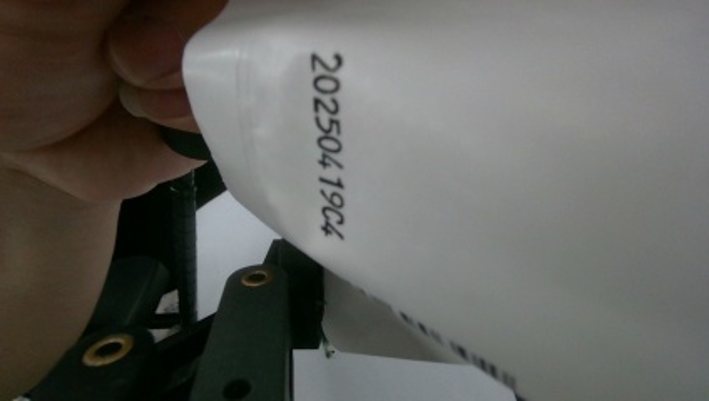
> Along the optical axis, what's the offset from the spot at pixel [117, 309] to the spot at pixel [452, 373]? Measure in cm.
around -10.3 cm
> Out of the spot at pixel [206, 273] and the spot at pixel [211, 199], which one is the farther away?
the spot at pixel [211, 199]
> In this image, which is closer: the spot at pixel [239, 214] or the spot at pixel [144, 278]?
the spot at pixel [144, 278]
